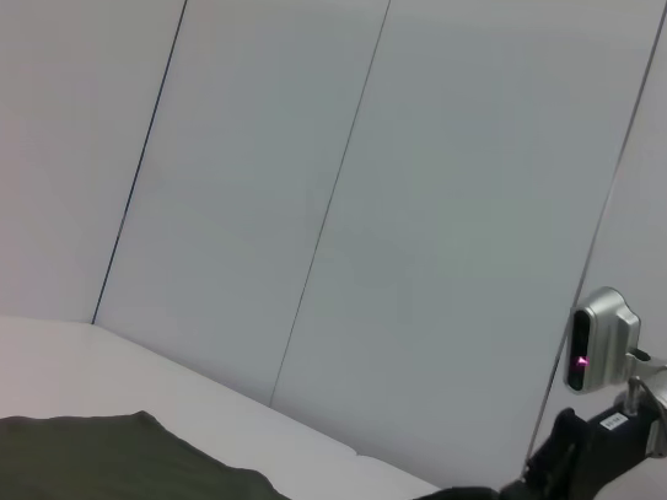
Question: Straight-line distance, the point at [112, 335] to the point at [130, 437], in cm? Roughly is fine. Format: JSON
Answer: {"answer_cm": 48}

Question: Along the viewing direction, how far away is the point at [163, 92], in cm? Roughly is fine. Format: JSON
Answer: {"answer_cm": 124}

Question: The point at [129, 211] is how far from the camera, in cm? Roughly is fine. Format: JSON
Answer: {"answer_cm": 125}

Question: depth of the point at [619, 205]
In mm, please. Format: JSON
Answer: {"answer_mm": 898}

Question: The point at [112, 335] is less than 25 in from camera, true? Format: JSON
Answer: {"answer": false}

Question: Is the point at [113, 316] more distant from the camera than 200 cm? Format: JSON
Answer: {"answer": false}

